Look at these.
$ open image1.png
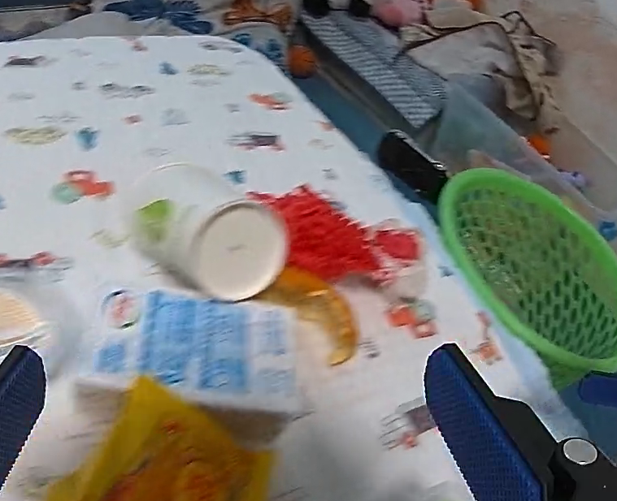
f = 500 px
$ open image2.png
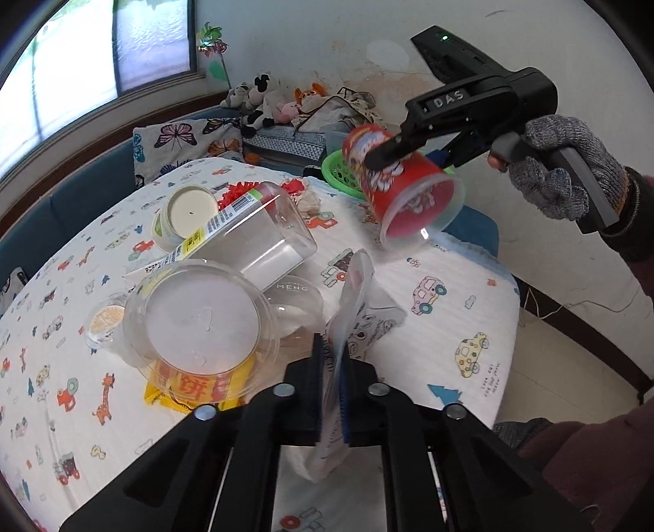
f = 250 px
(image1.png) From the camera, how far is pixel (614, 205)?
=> approx. 38.5 inches
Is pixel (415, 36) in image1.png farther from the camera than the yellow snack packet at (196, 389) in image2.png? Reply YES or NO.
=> YES
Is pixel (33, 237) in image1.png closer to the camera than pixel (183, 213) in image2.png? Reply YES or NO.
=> NO
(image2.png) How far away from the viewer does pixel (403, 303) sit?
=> approx. 8.8 inches
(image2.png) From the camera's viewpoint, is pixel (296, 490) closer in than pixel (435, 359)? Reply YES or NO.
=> YES
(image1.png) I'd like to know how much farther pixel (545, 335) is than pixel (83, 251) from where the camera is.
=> approx. 12.0 inches
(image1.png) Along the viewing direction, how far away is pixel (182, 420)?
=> approx. 7.9 inches
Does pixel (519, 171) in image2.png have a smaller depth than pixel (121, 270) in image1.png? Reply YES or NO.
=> YES
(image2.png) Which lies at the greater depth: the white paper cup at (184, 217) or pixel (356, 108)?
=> pixel (356, 108)
